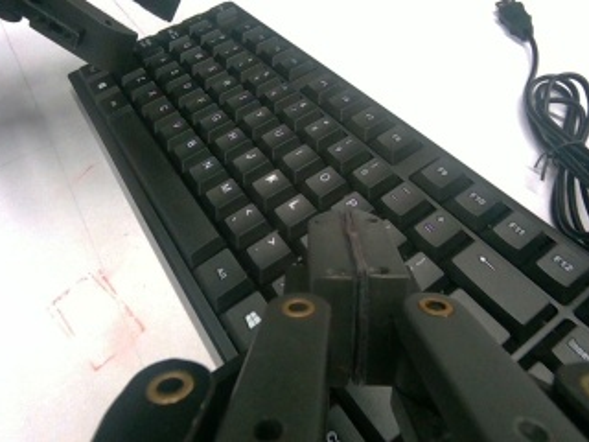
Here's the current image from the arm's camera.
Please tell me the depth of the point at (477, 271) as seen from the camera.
13.7 cm
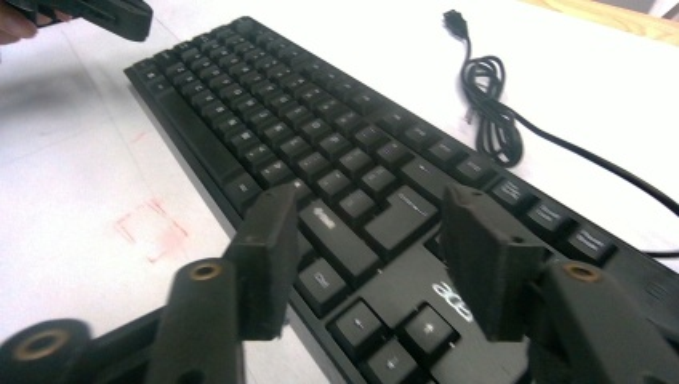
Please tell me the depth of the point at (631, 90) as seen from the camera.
24.9 cm
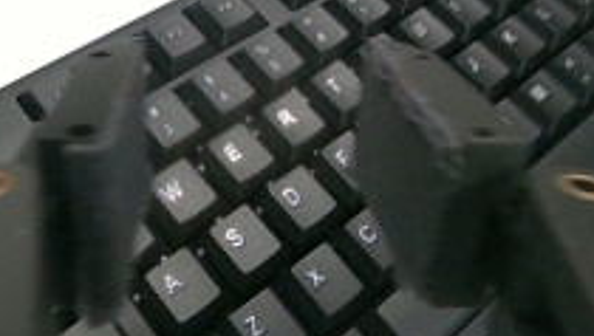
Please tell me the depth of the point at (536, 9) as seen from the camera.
21.5 cm
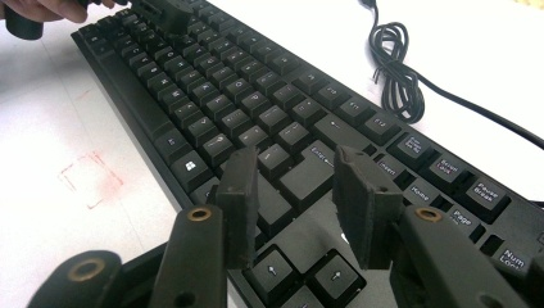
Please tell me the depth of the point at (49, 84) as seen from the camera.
24.5 cm
